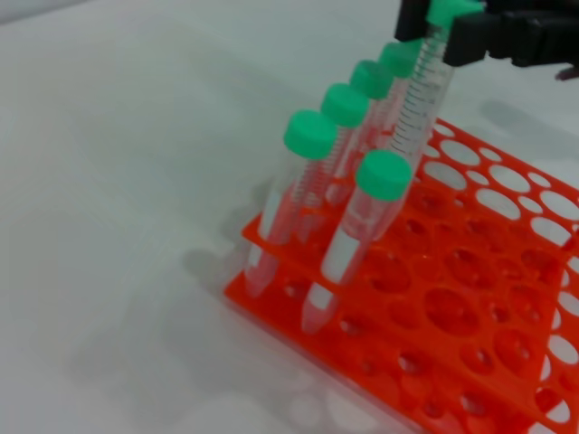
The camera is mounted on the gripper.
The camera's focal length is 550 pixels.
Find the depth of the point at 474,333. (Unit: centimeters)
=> 25.2 cm
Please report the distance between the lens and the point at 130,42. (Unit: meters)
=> 0.444 m
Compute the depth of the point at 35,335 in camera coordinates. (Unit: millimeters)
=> 242 mm
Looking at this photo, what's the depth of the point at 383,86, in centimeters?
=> 26.5 cm
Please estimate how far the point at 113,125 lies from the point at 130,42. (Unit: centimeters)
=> 11.6 cm
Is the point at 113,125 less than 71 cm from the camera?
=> Yes
